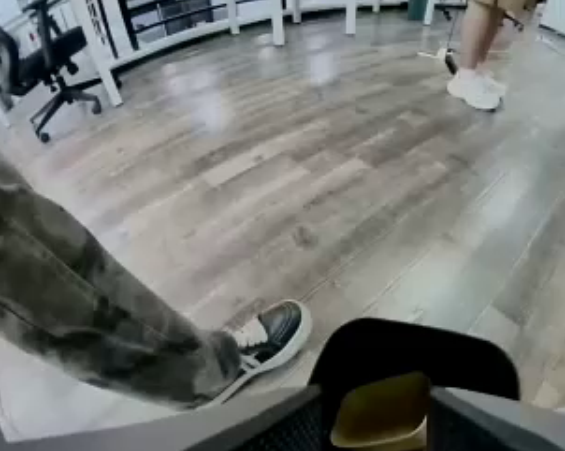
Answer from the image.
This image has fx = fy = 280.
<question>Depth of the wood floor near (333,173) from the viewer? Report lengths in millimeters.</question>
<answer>874 mm</answer>
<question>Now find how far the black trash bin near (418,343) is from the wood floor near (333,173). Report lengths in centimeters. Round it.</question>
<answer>67 cm</answer>
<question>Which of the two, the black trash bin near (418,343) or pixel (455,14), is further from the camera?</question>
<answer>pixel (455,14)</answer>
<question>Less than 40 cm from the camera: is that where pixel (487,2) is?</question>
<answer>nope</answer>
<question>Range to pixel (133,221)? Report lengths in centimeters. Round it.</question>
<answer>88 cm</answer>
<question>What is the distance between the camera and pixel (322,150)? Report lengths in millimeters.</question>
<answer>962 mm</answer>
